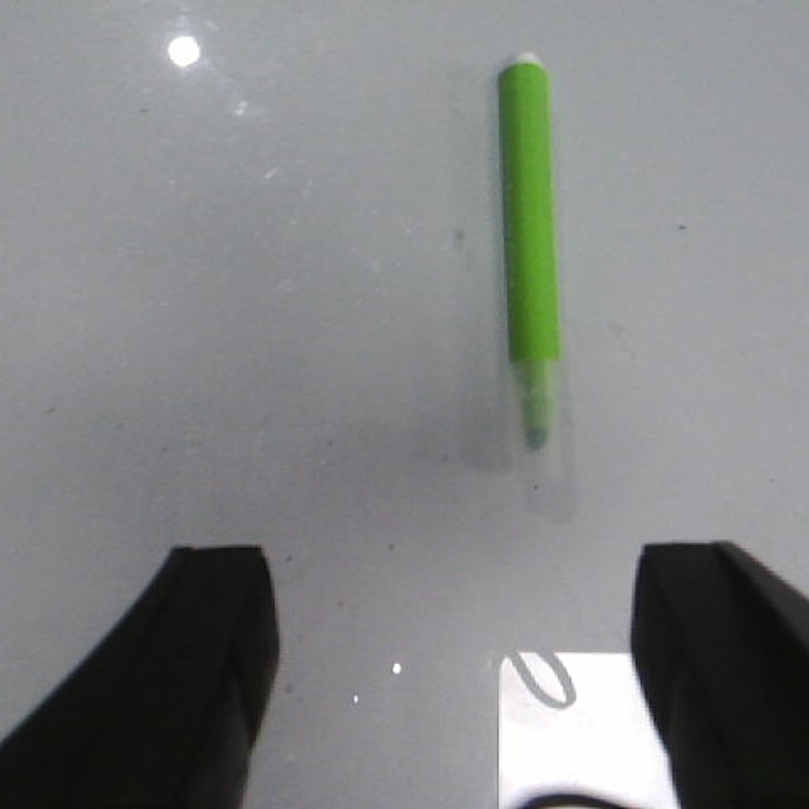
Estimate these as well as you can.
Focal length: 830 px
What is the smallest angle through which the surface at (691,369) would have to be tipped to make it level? approximately 0°
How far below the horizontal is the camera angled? approximately 83°
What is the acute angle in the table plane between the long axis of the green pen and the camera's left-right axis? approximately 89°
